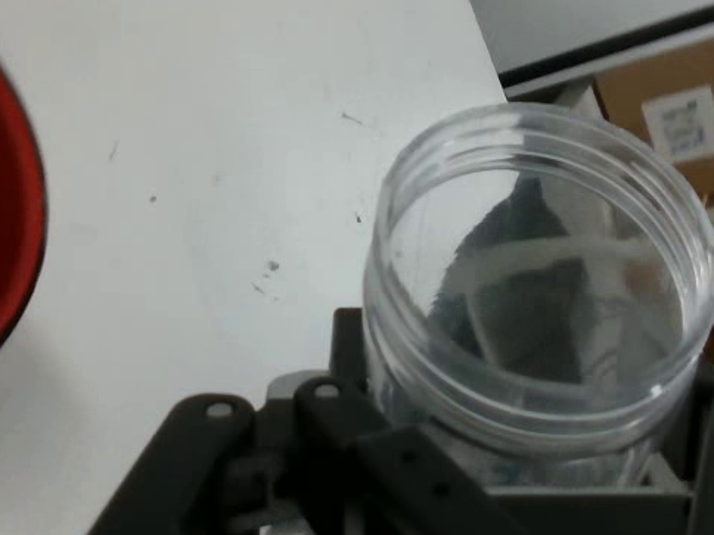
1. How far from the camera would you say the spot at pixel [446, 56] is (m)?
The spot at pixel [446, 56] sits about 0.725 m away.
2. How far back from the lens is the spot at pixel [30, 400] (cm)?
I'd say 36.8 cm.
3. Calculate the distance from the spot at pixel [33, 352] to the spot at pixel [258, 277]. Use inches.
Best guess: 5.8 in.
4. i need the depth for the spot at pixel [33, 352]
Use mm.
It's 372 mm away.
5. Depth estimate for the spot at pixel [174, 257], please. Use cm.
Around 44.4 cm.
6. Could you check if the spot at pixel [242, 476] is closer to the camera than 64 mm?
No.
